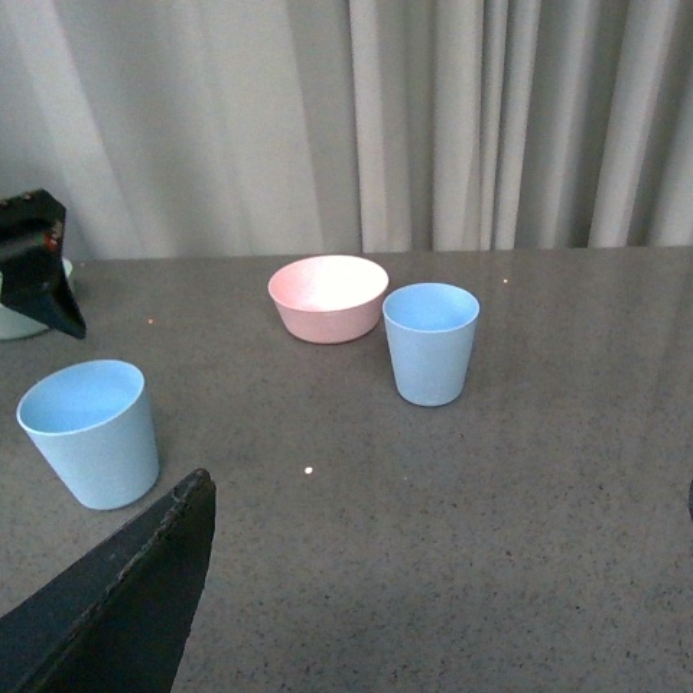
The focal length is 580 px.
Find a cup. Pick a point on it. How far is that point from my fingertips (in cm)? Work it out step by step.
Where the fingertips would meet: at (448, 482), depth ≈ 10.0 cm
Cup: at (111, 439), depth ≈ 36.0 cm
Ahead = object depth - fingertip depth = 36.0 - 10.0 = 26.0 cm
Right of the fingertips ≈ -19.1 cm
Down from the fingertips ≈ 3.2 cm
Distance = √(ahead² + right² + down²) = √(26.0² + (-19.1)² + 3.2²) = 32.4 cm
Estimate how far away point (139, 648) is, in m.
0.07
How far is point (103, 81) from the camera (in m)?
0.62
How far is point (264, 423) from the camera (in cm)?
46.5
